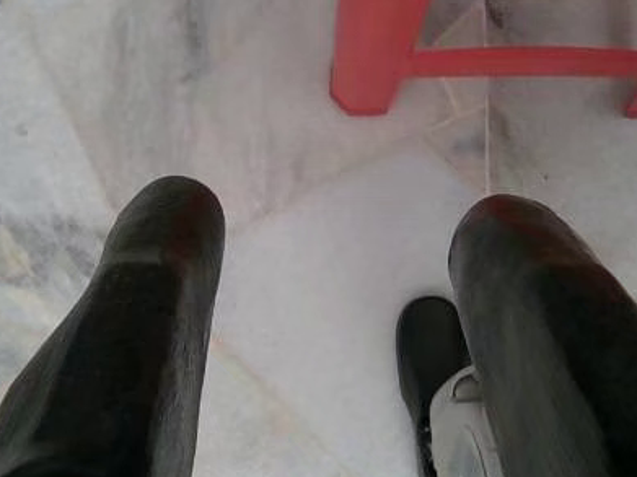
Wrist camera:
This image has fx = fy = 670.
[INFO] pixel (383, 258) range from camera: 26.0 inches
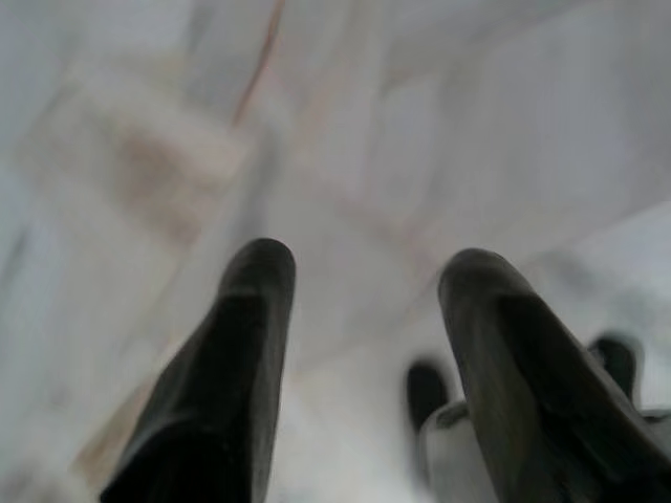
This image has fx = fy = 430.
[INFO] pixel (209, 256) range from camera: 26.2 inches
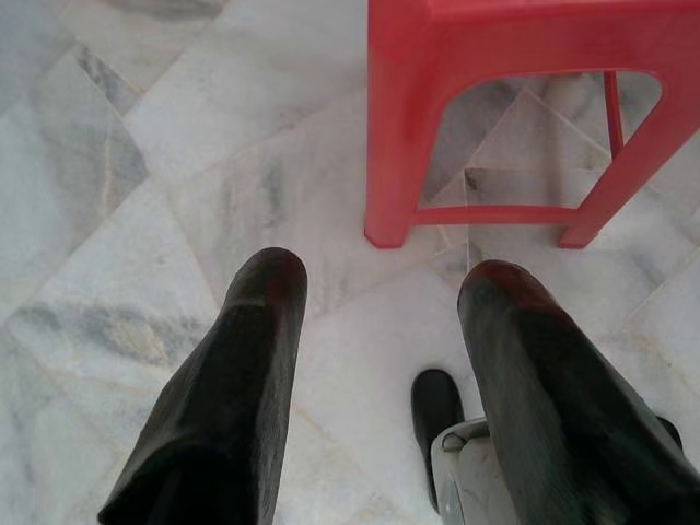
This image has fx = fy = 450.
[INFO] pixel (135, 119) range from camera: 31.3 inches
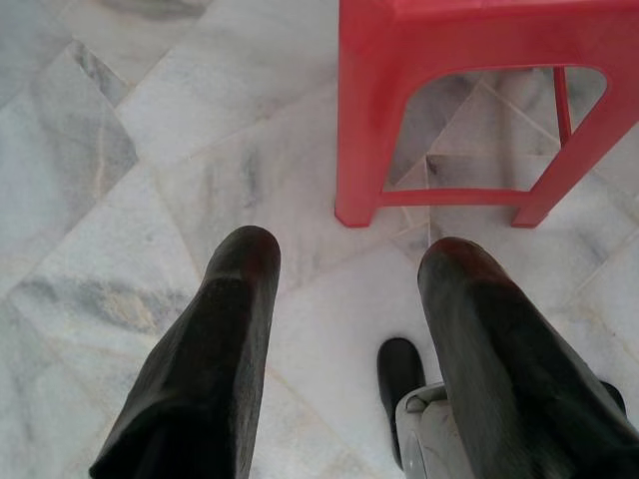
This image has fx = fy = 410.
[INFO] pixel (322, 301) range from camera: 26.4 inches
